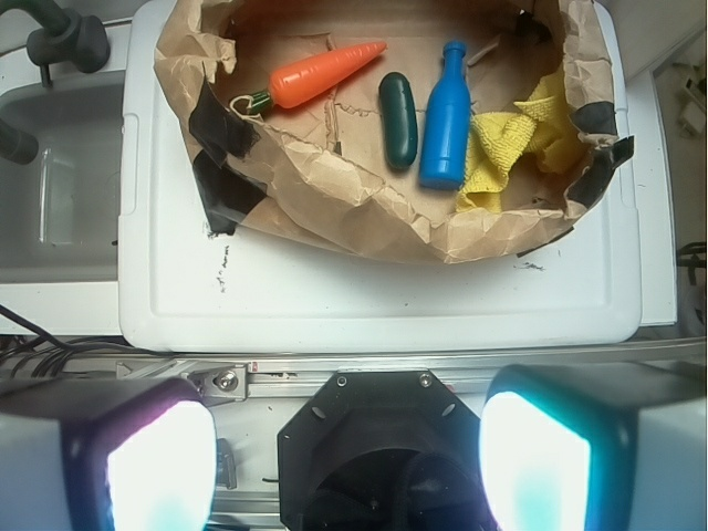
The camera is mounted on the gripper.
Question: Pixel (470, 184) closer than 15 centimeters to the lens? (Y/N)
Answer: N

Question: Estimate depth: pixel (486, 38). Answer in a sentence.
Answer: The camera sees pixel (486, 38) at a depth of 31.5 centimeters.

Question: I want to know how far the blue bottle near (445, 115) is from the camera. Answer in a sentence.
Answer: In this image, the depth of the blue bottle near (445, 115) is roughly 28.8 centimeters.

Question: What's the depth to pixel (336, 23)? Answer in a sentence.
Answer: From where the picture was taken, pixel (336, 23) is about 32.0 centimeters away.

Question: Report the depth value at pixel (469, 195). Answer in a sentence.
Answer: The estimated depth of pixel (469, 195) from the camera is 30.1 centimeters.

